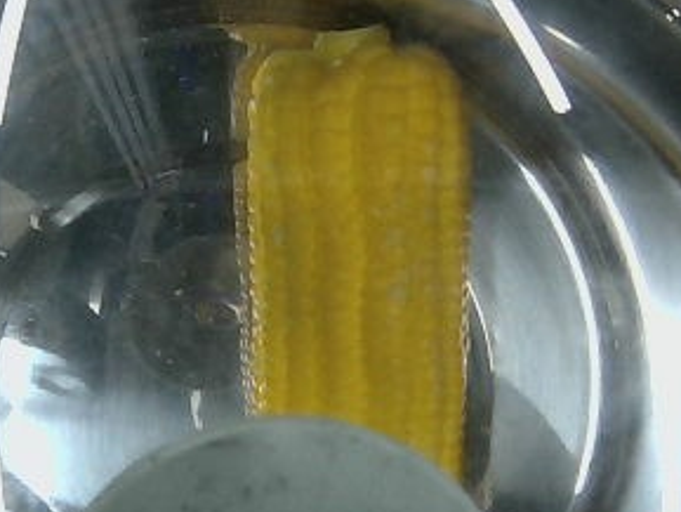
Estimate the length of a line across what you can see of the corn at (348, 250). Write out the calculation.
Real size ~ 4.7 cm
Opposite edges: (241, 250), (467, 250)
Size in pixels = 467 - 241 = 226 px
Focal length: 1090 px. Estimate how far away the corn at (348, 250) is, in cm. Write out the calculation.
Distance from the camera = focal length * real size / size in pixels = 1090 * 4.7 / 226 = 22.7 cm
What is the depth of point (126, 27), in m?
0.208
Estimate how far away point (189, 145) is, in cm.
24.8
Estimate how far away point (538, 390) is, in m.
0.263
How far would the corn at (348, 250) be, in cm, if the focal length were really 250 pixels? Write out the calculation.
Distance from the camera = focal length * real size / size in pixels = 250 * 4.7 / 226 = 5.2 cm
